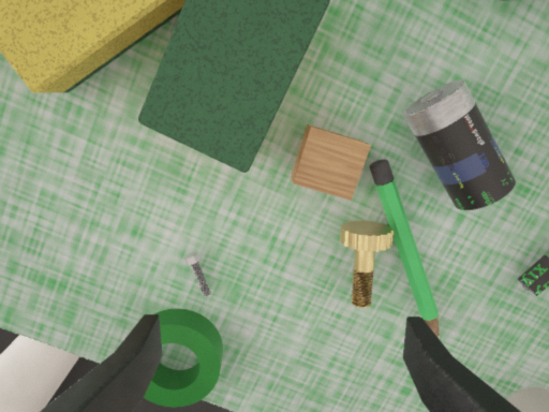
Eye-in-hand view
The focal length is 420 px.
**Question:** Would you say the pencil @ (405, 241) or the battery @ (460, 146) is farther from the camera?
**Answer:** the pencil

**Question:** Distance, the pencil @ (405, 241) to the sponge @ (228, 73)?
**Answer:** about 13.7 cm

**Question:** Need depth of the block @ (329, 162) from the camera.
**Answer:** about 22.3 cm

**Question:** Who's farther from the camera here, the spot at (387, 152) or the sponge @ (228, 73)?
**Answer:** the spot at (387, 152)

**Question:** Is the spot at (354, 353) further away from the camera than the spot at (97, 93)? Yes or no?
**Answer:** yes

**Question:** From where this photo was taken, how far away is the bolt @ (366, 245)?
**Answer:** about 22.7 cm

